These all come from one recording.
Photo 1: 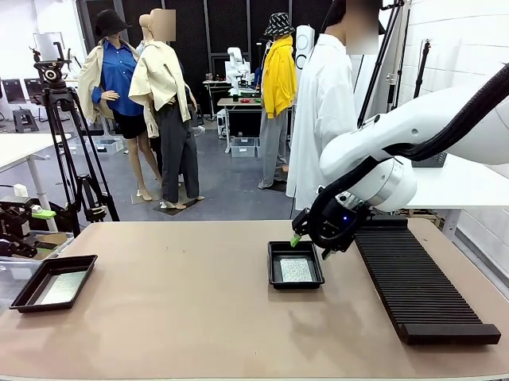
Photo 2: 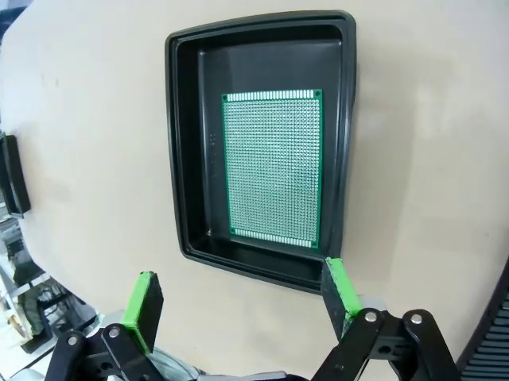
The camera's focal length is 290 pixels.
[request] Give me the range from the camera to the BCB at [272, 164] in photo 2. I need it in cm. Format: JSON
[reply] {"result_cm": 21.7}
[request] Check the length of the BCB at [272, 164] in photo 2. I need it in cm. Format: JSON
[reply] {"result_cm": 12.0}
